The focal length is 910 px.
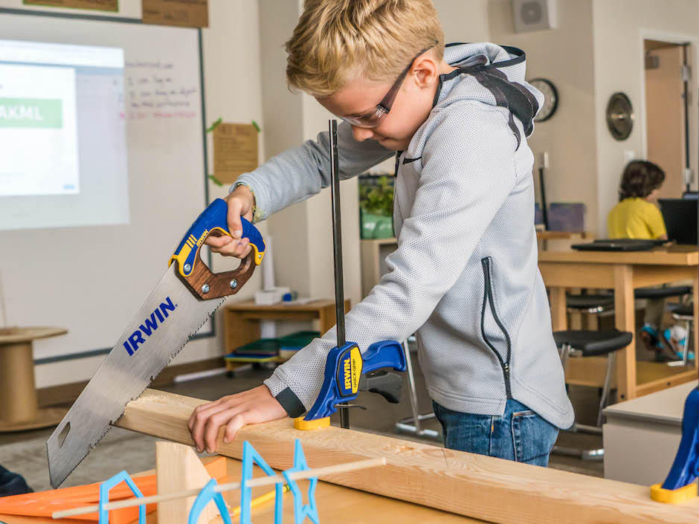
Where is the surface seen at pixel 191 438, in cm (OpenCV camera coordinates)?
(-23, 26, 136)

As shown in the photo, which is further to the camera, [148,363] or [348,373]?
[148,363]

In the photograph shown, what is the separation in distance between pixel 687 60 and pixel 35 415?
6366mm

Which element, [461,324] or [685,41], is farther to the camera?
[685,41]

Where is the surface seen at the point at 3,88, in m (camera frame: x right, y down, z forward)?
(-1.87, -0.93, 4.96)

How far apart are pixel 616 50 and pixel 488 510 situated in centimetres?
684

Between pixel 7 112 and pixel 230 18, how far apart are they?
1682mm

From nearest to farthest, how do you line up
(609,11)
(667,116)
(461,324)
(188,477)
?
(188,477) → (461,324) → (609,11) → (667,116)

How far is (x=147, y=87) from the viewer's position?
554cm

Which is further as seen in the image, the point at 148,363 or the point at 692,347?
the point at 692,347

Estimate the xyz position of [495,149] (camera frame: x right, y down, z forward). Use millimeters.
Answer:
(193, -149, 1199)

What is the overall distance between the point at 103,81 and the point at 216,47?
892 millimetres

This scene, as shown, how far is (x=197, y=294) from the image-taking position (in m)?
1.45

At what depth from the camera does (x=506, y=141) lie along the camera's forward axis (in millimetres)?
1219

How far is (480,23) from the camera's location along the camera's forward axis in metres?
7.52

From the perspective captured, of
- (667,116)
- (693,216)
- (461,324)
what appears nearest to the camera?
(461,324)

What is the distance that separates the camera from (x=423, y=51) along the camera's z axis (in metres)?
1.24

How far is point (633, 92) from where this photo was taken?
24.3ft

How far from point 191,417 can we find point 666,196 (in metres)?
8.13

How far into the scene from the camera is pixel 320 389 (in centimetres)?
121

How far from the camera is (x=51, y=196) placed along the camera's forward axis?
5.19 metres

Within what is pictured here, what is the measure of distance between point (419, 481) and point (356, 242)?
17.4ft

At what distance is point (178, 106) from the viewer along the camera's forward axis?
18.8ft
